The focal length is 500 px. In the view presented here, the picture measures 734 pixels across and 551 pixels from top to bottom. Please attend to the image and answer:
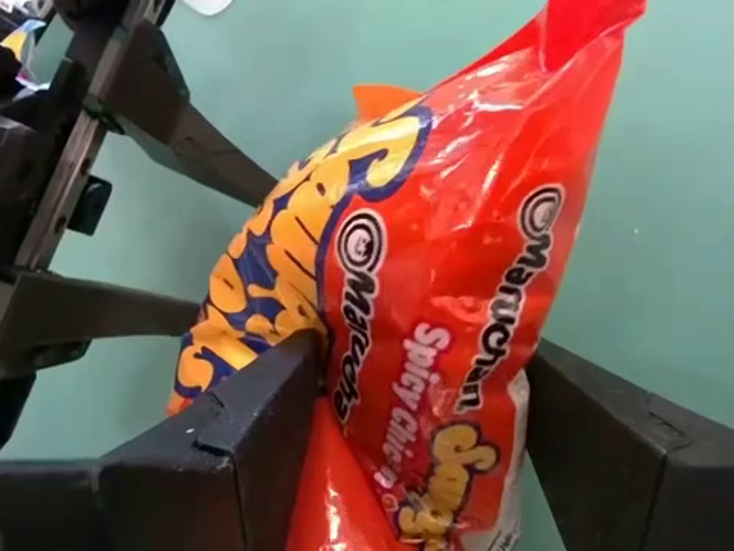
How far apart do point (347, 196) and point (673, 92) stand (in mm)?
93

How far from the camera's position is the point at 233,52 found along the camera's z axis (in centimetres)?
26.0

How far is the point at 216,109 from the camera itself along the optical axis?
0.253 meters

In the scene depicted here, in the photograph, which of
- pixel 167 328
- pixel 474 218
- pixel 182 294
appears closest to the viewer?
pixel 474 218

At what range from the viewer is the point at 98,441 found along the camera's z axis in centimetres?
22.5

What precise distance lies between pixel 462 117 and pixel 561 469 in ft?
0.200

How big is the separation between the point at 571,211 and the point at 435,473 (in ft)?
0.161

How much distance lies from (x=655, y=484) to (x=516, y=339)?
0.027 meters

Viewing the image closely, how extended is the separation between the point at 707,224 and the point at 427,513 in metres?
0.087

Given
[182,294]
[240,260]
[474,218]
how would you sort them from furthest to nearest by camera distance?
[182,294]
[240,260]
[474,218]

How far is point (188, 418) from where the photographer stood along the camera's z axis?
0.221ft

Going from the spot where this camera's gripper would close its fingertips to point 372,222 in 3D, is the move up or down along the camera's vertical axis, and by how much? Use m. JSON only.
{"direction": "up", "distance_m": 0.028}

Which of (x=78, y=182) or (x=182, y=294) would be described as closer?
(x=78, y=182)

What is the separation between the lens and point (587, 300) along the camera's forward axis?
0.119m

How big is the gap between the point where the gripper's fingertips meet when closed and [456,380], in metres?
0.030

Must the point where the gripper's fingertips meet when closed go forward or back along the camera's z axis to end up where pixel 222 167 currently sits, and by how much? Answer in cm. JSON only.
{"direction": "forward", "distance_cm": 5.4}

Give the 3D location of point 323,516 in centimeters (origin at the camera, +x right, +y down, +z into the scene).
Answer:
(-0.7, 4.1, 8.5)

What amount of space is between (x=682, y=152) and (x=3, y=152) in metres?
0.165

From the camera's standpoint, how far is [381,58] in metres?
0.191

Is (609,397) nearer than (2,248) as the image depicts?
Yes

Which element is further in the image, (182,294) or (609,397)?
(182,294)

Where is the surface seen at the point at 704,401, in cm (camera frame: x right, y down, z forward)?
(7.0, 2.6, 10.0)

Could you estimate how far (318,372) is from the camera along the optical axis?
101 mm

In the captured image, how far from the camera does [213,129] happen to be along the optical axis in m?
0.161

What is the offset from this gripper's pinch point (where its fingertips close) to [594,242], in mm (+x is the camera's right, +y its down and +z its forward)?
(44, -27, 14)

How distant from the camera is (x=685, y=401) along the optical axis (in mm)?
102

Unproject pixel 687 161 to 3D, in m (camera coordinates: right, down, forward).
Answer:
(0.076, -0.027, 0.115)
